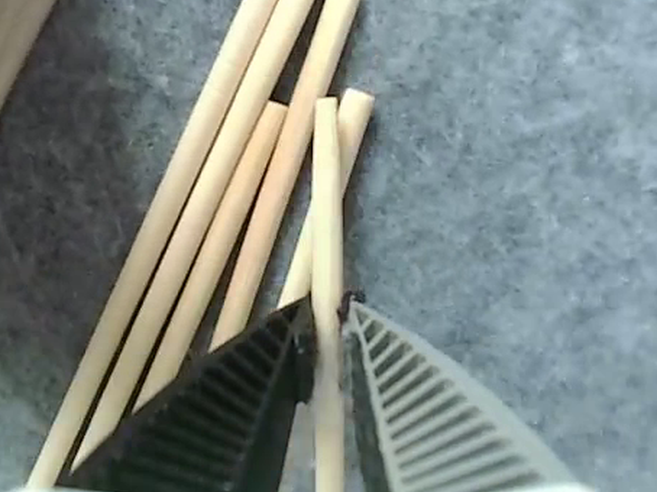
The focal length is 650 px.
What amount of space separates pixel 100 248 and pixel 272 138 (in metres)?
0.046

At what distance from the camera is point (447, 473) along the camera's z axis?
88 millimetres

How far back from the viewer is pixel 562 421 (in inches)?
5.26

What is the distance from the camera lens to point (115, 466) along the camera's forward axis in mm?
89

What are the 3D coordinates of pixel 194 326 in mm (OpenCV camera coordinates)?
(-28, 17, 137)

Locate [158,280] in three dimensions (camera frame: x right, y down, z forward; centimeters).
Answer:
(-3.5, 0.7, 13.4)

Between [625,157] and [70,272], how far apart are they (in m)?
0.114

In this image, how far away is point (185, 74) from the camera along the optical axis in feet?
0.410

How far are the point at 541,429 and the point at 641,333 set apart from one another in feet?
0.092

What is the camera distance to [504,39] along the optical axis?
11.4 centimetres

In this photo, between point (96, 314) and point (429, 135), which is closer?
point (429, 135)

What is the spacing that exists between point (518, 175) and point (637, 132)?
0.022 metres

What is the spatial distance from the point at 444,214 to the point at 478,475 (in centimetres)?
5.2

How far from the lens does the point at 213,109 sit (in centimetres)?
12.2

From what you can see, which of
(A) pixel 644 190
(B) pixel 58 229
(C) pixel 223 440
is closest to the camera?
(C) pixel 223 440

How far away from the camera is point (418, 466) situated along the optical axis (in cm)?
8.9

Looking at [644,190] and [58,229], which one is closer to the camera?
[644,190]

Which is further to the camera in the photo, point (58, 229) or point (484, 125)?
point (58, 229)

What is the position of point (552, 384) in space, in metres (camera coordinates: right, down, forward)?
(0.045, 0.028, 0.131)

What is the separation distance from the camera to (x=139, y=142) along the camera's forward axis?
0.131 m

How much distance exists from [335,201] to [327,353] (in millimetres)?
30

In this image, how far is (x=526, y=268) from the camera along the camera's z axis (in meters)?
0.125

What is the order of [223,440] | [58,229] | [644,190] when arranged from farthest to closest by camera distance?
[58,229] → [644,190] → [223,440]
